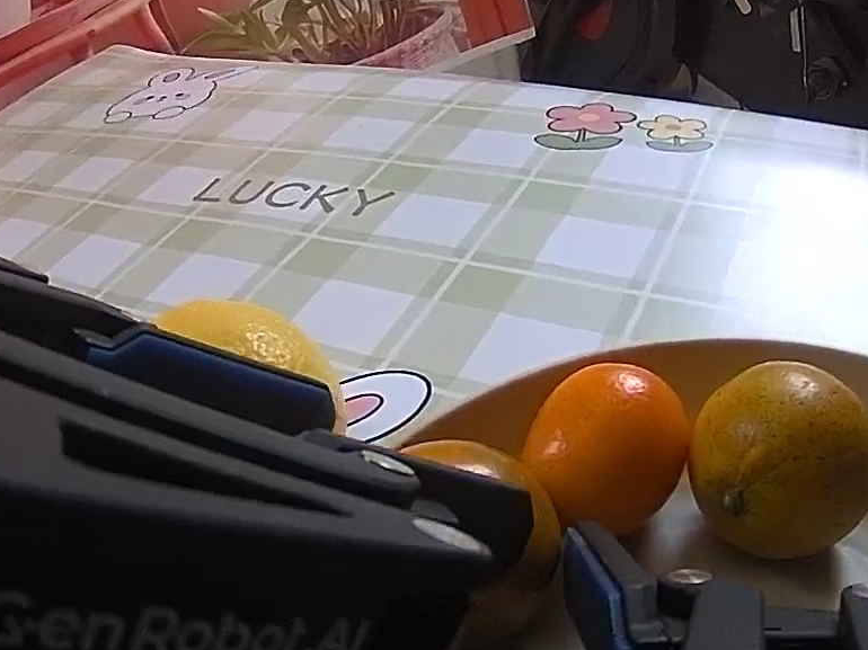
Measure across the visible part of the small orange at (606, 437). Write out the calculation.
Real span ≈ 3.5 cm
Endpoints: (568, 377), (654, 513)
Apparent span = √((654 − 568)² + (513 − 377)²) = 161 px
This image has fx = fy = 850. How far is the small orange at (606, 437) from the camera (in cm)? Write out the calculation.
Depth = focal length × real span ÷ apparent span = 850 × 3.5 ÷ 161 = 18.5 cm
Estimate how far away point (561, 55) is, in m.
1.208
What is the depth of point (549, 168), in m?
0.338
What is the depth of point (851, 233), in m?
0.281
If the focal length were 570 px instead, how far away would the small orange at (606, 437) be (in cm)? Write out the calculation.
Depth = focal length × real span ÷ apparent span = 570 × 3.5 ÷ 161 = 12.4 cm
